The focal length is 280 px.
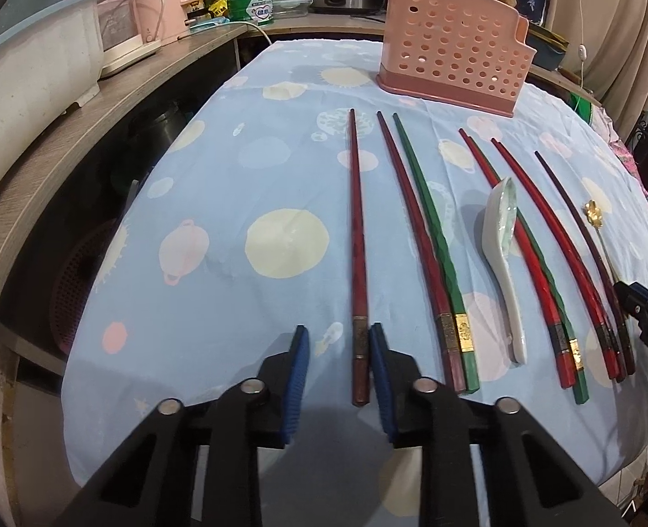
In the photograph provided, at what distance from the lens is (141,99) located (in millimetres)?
239

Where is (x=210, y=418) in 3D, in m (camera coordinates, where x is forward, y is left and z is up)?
(0.064, 0.031, -0.042)

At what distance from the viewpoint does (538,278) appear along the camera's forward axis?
13.7 cm

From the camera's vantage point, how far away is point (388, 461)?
94mm

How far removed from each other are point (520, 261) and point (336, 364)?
132 mm

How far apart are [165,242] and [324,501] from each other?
0.164 meters

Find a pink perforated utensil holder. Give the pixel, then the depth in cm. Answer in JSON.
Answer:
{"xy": [451, 44], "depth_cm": 20.6}

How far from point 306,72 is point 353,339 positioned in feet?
1.064

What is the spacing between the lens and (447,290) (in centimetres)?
13.7

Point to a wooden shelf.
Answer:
(85, 114)

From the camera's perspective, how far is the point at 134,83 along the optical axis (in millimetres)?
248

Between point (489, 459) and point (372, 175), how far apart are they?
0.577 feet

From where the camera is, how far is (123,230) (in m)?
0.165

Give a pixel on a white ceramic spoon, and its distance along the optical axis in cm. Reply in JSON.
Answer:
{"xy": [504, 246], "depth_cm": 15.4}

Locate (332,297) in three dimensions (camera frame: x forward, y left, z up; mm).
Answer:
(137, -4, -16)

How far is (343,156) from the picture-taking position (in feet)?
0.647

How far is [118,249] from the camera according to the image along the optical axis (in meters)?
0.156

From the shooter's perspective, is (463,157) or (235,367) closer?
(235,367)

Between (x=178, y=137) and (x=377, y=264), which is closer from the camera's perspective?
(x=377, y=264)
